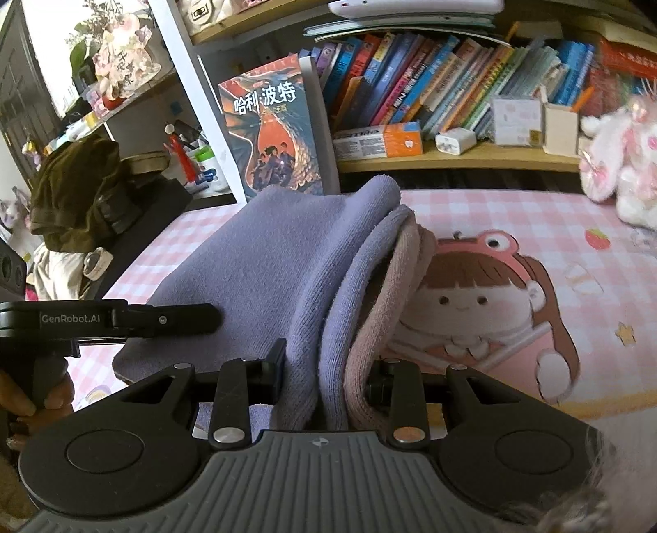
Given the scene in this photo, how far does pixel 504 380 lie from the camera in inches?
7.50

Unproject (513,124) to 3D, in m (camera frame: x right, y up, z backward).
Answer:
(0.291, 0.222, -0.349)

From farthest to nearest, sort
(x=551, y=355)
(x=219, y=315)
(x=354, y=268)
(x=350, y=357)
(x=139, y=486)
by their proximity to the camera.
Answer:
(x=551, y=355) > (x=219, y=315) > (x=354, y=268) > (x=350, y=357) > (x=139, y=486)

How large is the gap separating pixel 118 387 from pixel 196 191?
526 mm

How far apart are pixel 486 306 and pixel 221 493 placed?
0.871 ft

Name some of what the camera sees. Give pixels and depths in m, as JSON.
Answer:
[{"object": "large book", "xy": [275, 130], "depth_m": 0.411}]

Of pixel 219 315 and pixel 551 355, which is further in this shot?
pixel 551 355

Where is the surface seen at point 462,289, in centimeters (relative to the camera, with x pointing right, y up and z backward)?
(13.7, -1.5, -26.9)

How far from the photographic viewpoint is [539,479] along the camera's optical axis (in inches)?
1.35

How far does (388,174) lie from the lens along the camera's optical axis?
463mm

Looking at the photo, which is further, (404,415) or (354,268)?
(354,268)

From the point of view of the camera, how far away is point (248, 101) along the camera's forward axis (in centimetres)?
40.8

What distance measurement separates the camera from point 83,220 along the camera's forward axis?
1.678ft

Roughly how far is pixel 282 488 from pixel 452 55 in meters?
0.504

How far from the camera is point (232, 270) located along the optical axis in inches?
6.99

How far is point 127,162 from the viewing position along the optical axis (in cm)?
59.5

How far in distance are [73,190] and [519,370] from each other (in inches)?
30.33

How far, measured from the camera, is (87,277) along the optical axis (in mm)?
502
